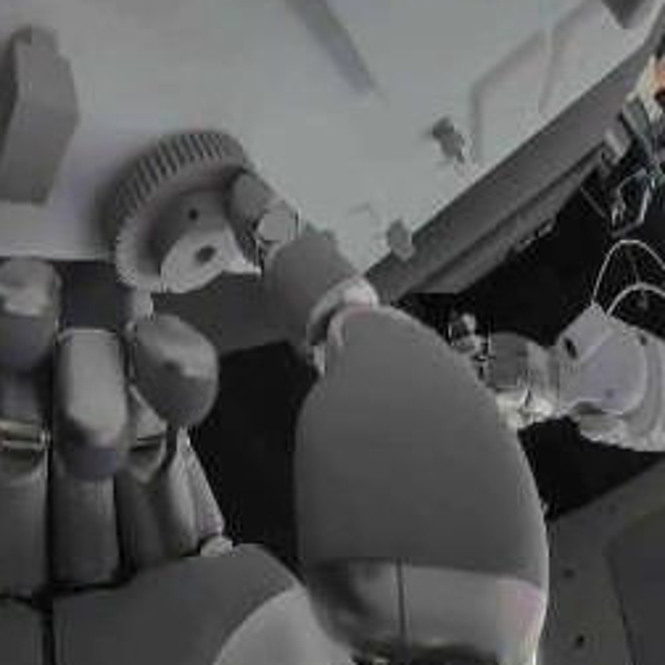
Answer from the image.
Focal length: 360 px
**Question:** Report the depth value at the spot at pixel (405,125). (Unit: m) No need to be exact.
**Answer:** 0.18 m

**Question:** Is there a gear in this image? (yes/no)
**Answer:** Yes

